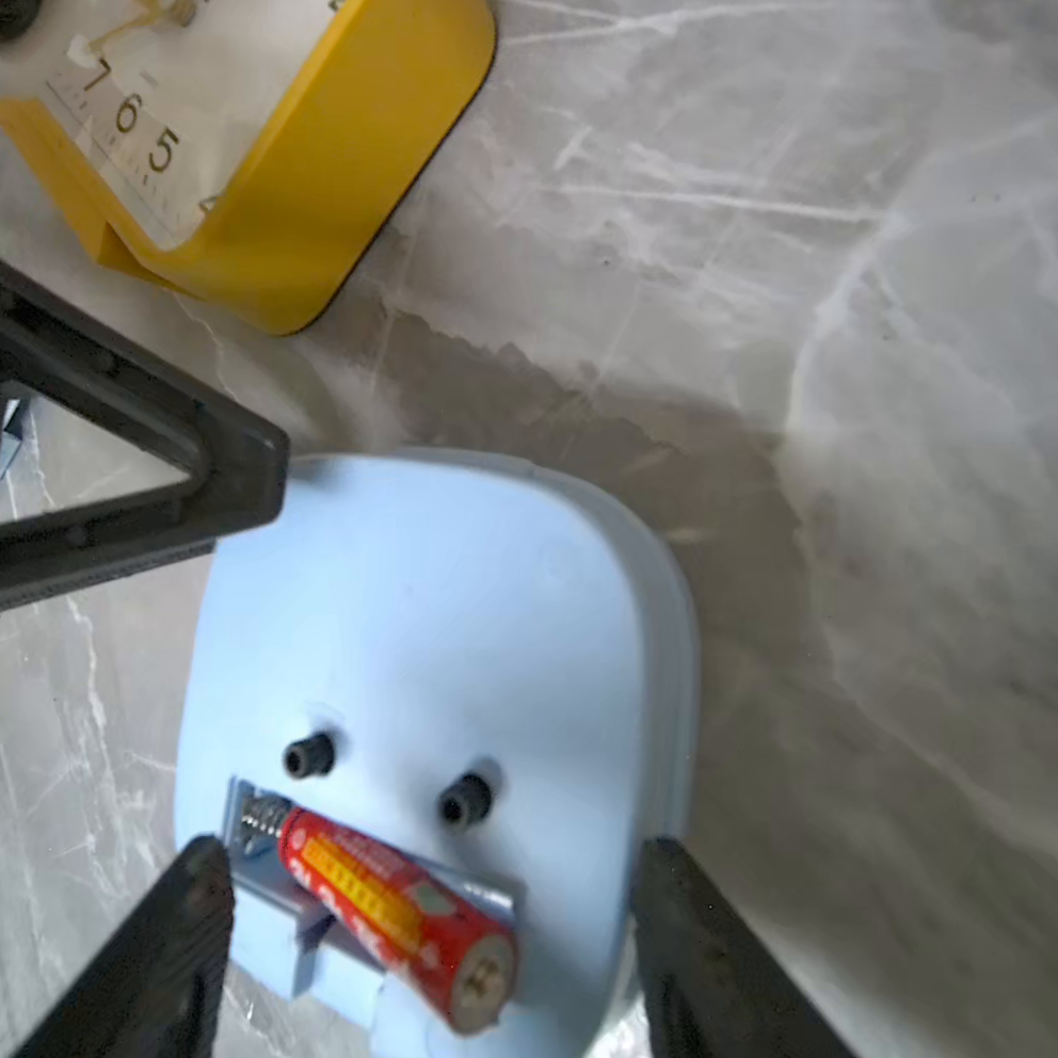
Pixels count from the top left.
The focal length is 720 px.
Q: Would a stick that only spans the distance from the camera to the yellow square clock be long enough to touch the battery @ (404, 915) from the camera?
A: yes
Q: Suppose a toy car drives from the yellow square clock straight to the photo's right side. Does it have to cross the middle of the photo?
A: yes
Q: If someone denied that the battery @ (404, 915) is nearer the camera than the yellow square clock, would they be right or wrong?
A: wrong
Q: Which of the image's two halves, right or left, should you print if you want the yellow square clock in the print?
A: left
